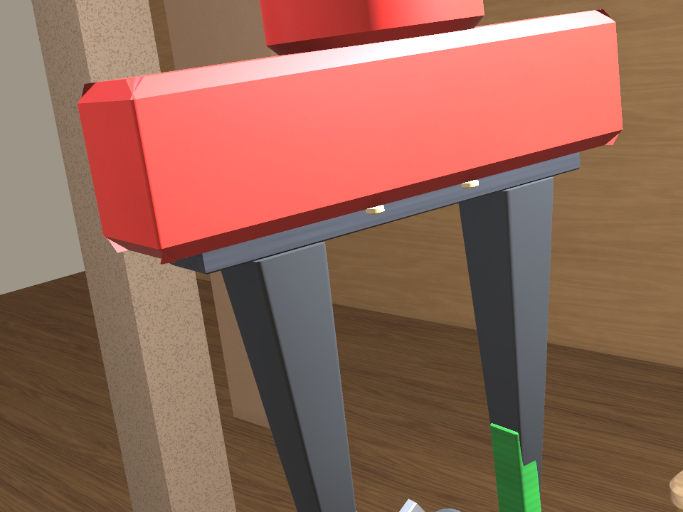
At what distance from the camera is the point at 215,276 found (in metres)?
2.73

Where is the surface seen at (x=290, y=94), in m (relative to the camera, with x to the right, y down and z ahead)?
(-0.012, -0.038, 0.221)

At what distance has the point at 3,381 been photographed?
3518 mm

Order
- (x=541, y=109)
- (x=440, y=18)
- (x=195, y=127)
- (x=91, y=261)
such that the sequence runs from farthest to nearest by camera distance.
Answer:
(x=91, y=261) → (x=541, y=109) → (x=440, y=18) → (x=195, y=127)

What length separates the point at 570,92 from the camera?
0.908 feet

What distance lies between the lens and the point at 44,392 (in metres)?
3.33

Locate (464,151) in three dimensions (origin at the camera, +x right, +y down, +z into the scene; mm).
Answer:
(34, -29, 255)

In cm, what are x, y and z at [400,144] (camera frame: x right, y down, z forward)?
(1.5, -2.9, 24.2)

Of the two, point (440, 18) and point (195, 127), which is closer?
point (195, 127)

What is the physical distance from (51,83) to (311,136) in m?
1.62

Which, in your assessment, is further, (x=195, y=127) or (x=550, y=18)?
(x=550, y=18)

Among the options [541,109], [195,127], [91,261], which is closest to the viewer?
[195,127]

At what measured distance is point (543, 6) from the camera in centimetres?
282.9

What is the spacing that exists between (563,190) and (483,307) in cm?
273.3

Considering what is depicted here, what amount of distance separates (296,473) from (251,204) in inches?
3.19

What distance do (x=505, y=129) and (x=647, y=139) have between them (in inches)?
101.23

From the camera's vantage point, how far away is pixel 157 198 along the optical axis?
204 mm

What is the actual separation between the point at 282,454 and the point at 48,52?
5.252 ft

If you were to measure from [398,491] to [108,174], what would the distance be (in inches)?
83.77

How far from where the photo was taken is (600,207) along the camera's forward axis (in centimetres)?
285.0

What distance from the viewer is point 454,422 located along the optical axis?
2.60 meters

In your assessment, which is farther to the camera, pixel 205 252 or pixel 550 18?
pixel 550 18

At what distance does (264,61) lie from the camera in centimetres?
22.0
